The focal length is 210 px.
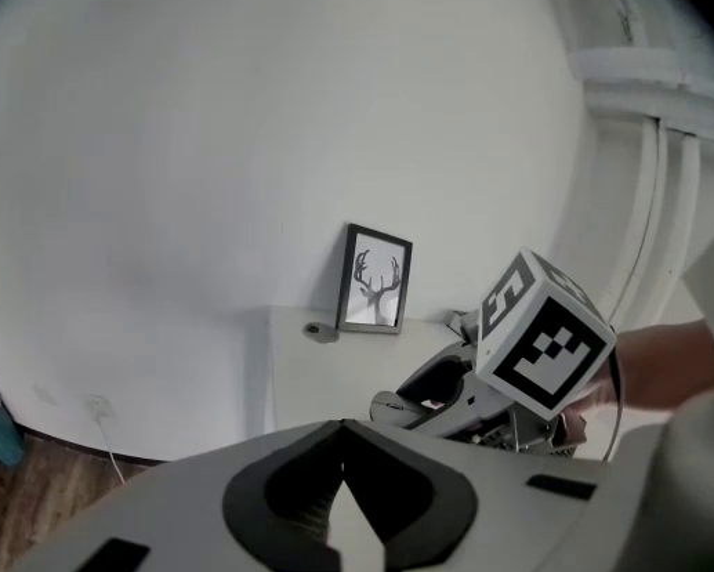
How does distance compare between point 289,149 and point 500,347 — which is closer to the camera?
point 500,347

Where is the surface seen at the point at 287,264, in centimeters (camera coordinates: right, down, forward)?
(-13.0, -4.2, 38.1)

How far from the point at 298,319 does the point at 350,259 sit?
5.89 inches

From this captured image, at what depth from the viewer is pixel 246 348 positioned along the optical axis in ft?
1.308

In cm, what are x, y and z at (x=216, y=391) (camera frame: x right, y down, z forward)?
(-33.3, 24.7, 38.9)

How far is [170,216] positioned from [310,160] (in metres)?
0.254

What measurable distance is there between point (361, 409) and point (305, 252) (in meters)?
0.287

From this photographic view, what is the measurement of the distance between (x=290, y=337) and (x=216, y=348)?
0.678 feet

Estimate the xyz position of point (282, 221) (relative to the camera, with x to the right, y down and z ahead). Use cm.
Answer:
(-12.9, -11.6, 35.0)

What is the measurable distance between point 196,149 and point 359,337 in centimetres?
43.1

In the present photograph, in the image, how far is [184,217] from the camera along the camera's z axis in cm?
27.7

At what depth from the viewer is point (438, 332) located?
536 mm

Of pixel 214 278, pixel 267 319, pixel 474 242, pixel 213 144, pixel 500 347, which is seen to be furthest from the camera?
pixel 474 242

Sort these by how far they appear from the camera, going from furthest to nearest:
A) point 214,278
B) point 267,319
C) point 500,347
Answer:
point 267,319 → point 214,278 → point 500,347

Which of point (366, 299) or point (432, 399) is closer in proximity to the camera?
point (432, 399)

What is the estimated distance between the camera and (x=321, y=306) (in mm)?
439

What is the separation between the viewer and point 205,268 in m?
0.319

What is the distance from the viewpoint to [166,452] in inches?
13.63

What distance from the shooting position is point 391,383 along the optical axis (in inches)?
11.33

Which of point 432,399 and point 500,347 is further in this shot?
point 432,399

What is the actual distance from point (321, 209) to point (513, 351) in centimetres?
35.5

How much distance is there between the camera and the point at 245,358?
1.323 ft

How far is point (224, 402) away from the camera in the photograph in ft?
1.320
